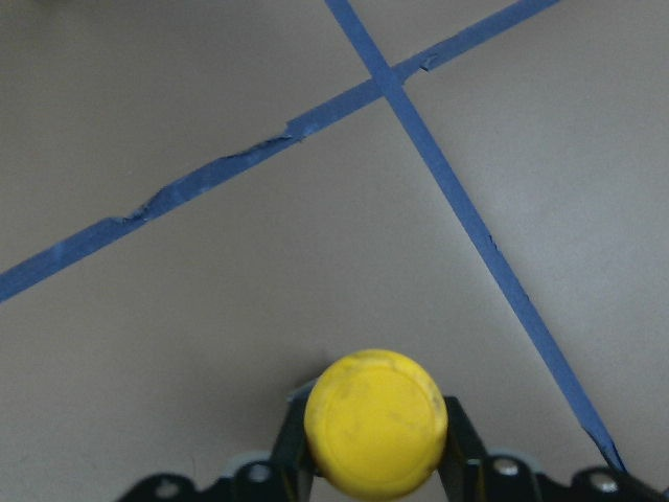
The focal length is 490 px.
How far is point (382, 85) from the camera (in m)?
0.224
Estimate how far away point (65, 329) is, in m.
0.189
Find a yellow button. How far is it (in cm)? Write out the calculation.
Location: (374, 415)
Edges: (313, 456), (440, 393)
Size in pixels = √((440 - 313)² + (456 - 393)²) = 142 px
Actual size ≈ 4.0 cm
Distance = focal length × actual size / size in pixels = 490 × 4.0 / 142 = 13.8 cm
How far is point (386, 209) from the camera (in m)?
0.218
